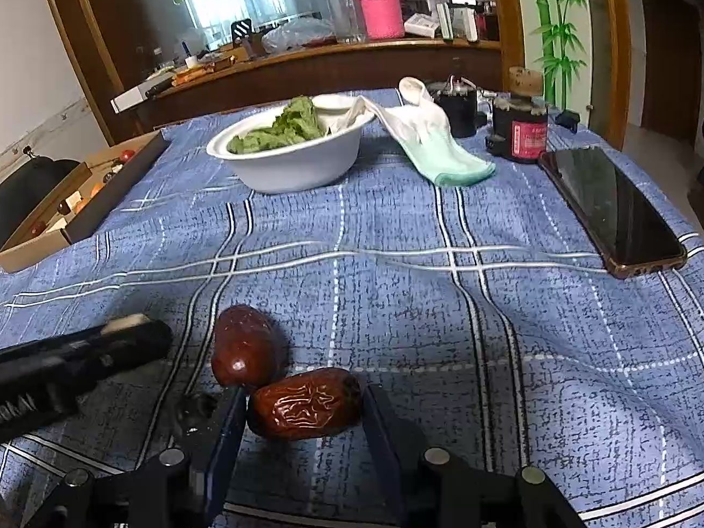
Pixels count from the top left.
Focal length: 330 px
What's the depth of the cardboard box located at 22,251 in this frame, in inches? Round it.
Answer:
12 in
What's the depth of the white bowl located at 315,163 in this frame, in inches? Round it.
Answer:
9 in
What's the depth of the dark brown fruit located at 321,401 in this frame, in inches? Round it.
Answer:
4 in
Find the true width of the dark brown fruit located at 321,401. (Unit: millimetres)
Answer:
23 mm
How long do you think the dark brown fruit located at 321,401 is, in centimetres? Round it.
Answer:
4 cm
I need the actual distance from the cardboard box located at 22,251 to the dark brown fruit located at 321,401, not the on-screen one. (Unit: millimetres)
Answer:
438 mm
